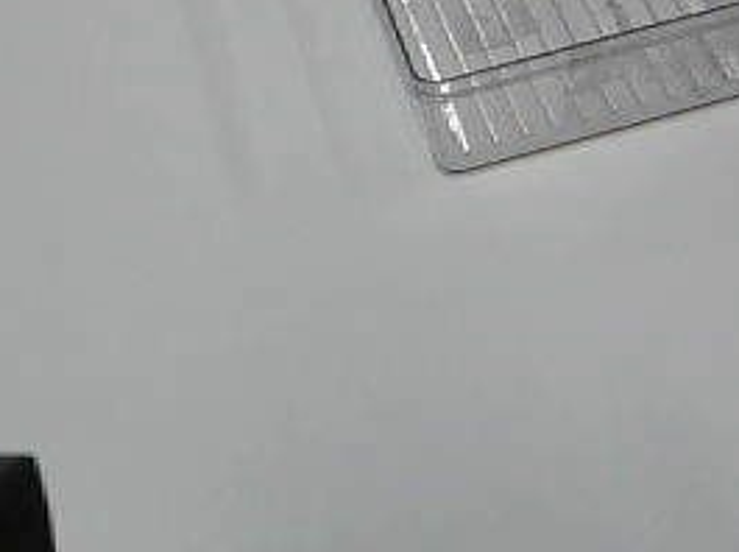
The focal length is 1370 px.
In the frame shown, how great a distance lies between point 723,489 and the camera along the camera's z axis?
388mm

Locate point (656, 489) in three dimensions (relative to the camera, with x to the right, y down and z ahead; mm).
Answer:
(82, 61, 390)

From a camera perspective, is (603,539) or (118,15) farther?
(118,15)

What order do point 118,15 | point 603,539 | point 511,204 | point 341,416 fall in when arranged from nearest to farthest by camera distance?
1. point 603,539
2. point 341,416
3. point 511,204
4. point 118,15

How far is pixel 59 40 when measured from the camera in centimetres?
53.3

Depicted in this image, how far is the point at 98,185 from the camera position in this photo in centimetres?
48.6

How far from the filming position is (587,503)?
39.1 centimetres

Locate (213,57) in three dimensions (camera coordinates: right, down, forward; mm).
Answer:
(-58, -82, 519)

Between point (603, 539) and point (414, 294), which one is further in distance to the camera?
point (414, 294)

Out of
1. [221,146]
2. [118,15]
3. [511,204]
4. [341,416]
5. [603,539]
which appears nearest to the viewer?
[603,539]

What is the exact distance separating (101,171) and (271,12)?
3.71 inches

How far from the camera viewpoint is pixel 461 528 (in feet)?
1.283

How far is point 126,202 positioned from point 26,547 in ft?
1.212

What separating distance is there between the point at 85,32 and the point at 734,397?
0.284 meters

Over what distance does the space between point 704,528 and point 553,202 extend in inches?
4.96

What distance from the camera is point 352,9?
52.7 cm

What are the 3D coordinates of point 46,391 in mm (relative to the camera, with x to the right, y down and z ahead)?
(-98, 35, 436)

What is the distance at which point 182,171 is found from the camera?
1.594 ft

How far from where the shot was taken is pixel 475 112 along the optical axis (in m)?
0.454

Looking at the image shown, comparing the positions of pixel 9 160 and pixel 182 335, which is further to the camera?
pixel 9 160

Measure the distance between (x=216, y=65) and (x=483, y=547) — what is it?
0.219m

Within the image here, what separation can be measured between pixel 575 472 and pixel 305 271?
0.114 metres

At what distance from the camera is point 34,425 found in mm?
430
